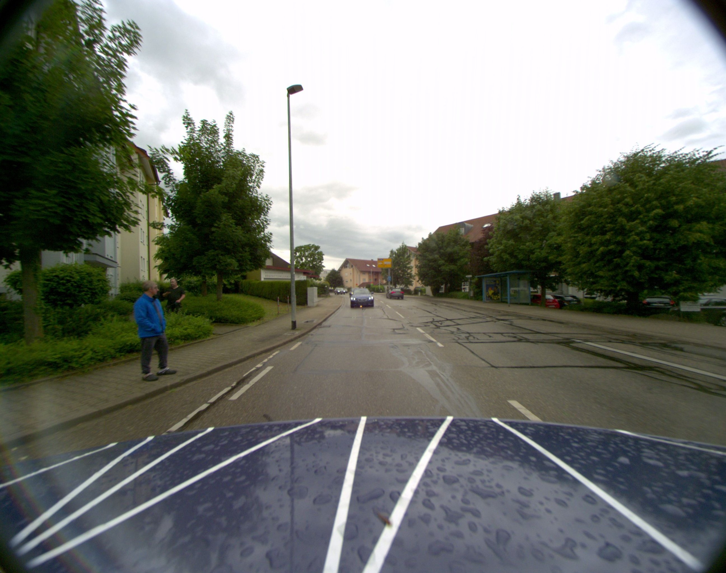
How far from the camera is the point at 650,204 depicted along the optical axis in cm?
990

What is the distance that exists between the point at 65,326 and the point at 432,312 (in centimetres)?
1681

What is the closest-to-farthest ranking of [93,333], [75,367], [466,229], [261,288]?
[75,367] < [93,333] < [261,288] < [466,229]

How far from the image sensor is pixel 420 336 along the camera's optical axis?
30.5ft

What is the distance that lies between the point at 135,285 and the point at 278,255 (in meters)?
45.2

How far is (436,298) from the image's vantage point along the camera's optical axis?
36.9m

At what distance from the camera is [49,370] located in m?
4.32

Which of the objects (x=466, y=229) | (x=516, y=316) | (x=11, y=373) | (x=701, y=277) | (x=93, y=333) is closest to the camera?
(x=11, y=373)

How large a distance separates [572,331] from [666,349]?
3.20 metres

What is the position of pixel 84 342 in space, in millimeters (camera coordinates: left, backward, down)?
(6556, -5966, 1254)

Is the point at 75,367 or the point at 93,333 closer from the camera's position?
the point at 75,367

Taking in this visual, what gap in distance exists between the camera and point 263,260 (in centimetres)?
1229

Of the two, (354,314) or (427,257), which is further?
(427,257)

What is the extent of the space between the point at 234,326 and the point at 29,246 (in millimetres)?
5823

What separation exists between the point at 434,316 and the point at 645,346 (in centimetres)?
878

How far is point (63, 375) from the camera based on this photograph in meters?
4.47

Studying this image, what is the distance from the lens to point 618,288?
1097 cm

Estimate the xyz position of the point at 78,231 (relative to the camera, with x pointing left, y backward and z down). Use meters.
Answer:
(5.69, -5.07, -1.15)

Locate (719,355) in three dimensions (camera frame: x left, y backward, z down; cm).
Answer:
(-904, -649, 168)

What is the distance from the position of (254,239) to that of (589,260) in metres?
15.3

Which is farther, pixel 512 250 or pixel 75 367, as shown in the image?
pixel 512 250

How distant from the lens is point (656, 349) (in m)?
7.31

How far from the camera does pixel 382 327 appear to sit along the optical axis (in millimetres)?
11740
